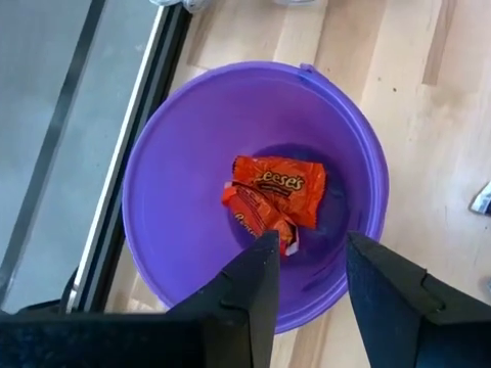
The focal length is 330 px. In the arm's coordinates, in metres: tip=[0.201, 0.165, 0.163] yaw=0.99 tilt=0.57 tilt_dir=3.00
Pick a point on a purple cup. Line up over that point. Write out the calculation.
Purple cup: at (173, 175)
Spot straight below the gripper: (351, 242)
Gap right in the image ≈ -0.109 m
Gap up in the image ≈ 0.044 m
Image right, in the arm's axes = (cos(yaw), sin(yaw)) = (cos(0.99), sin(0.99)) = (0.549, 0.836)
Image up, in the arm's axes = (-sin(yaw), cos(yaw)) = (-0.836, 0.549)
Move = gap right × image right + gap up × image up = -0.109 × (0.549, 0.836) + 0.044 × (-0.836, 0.549) = (-0.097, -0.067) m
Target = tip + move = (0.201, 0.165) + (-0.097, -0.067) = (0.104, 0.098) m
Distance to move = √((-0.097)² + (-0.067)²) = 0.118 m
Lined up already (within 0.02 m)? 0.118 ≥ 0.02, so no
